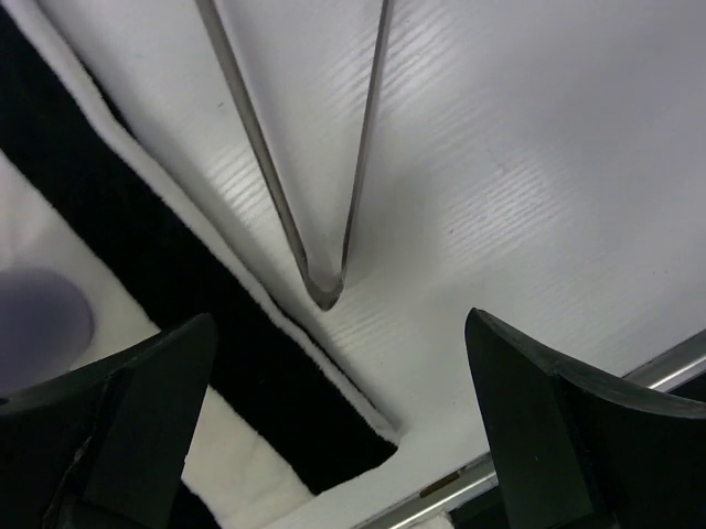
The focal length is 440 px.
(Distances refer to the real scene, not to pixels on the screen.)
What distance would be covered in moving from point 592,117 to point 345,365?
17.6cm

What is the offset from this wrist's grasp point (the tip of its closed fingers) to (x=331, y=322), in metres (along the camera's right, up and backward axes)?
(-0.008, -0.010, -0.086)

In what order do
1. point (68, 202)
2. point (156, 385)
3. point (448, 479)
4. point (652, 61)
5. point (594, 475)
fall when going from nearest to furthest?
point (594, 475) → point (156, 385) → point (652, 61) → point (68, 202) → point (448, 479)

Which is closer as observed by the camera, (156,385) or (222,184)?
(156,385)

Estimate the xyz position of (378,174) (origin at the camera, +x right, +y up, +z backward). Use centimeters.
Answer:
(1.2, 4.6, -21.5)

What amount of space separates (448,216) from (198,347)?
13.7 cm

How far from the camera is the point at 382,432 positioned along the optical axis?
238 mm

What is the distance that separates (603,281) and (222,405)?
21.6 centimetres

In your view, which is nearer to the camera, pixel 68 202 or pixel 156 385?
pixel 156 385

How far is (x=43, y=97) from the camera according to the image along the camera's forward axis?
7.97 inches

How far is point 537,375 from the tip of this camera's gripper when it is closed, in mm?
72

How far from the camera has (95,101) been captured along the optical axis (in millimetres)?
196

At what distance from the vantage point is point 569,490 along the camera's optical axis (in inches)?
3.10

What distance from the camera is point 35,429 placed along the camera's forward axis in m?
0.067

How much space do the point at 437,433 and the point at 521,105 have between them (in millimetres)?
181

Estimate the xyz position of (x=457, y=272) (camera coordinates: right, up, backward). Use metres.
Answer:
(0.053, -0.003, -0.226)

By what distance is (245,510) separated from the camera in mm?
263

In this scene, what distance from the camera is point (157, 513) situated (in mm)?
106

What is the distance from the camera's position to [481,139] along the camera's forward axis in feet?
0.685

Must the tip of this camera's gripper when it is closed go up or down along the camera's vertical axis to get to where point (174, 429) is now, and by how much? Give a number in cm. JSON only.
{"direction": "down", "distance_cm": 2.4}

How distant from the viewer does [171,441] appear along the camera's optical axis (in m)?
0.114

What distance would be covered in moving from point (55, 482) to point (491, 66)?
0.215 meters

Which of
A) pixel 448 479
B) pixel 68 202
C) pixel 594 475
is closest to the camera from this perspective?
pixel 594 475

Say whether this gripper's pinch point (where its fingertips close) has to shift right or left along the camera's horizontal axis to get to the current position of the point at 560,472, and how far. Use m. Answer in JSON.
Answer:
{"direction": "right", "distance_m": 0.044}

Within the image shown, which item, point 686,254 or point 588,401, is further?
point 686,254

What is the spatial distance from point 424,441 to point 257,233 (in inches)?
5.95

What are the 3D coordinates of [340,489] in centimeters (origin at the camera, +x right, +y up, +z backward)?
(-0.9, -13.5, -26.2)
